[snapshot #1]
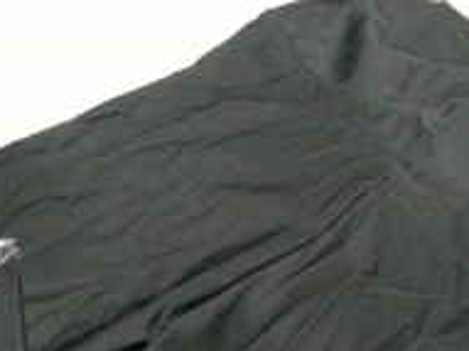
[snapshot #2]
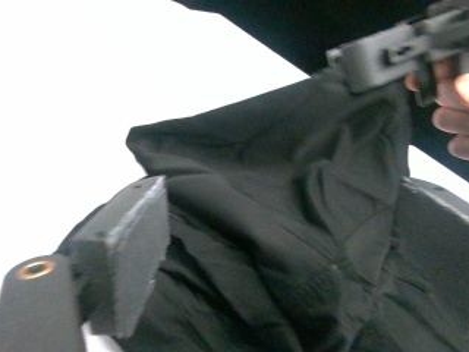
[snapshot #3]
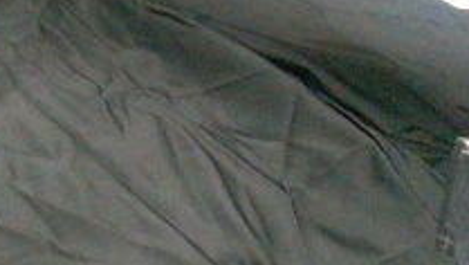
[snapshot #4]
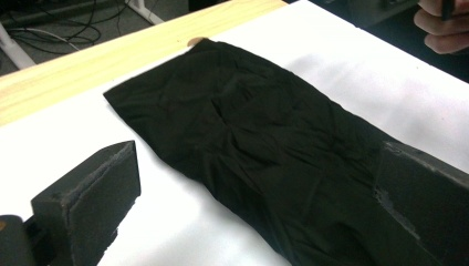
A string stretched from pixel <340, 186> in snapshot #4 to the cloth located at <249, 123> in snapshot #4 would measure 101 mm.
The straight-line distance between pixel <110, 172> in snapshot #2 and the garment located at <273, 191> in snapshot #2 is 106 mm.
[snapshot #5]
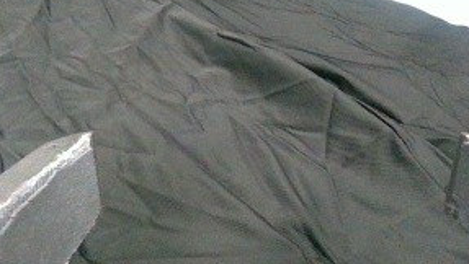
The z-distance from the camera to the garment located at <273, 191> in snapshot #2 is 225 mm.
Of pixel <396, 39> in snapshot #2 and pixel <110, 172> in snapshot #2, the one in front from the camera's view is pixel <396, 39> in snapshot #2.
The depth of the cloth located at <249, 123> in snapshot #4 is 232 mm.
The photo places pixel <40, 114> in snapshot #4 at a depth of 220 mm.
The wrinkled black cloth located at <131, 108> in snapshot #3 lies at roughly 207 mm from the camera.
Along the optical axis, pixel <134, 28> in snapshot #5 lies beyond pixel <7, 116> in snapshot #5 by 64 mm.
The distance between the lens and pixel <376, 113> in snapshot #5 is 210 mm.
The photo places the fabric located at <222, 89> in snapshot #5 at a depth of 218 mm.
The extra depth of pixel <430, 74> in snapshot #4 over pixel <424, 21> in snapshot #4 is 144 mm.
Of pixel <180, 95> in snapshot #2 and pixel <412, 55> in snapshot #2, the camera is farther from pixel <180, 95> in snapshot #2.
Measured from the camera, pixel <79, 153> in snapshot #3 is 182 mm away.
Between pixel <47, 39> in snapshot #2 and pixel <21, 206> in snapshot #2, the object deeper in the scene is pixel <47, 39> in snapshot #2.
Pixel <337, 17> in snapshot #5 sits 301 mm from the camera.
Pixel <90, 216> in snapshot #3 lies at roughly 165 mm from the camera.
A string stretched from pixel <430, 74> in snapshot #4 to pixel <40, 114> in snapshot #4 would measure 503 mm.
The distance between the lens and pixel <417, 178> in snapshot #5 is 190 mm.
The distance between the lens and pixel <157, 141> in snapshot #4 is 213 mm.
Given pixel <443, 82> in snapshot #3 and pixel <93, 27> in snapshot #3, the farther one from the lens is pixel <443, 82> in snapshot #3.
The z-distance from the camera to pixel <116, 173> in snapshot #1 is 295 mm.
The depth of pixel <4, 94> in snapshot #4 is 253 mm.
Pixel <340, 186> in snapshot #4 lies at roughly 216 mm from the camera.
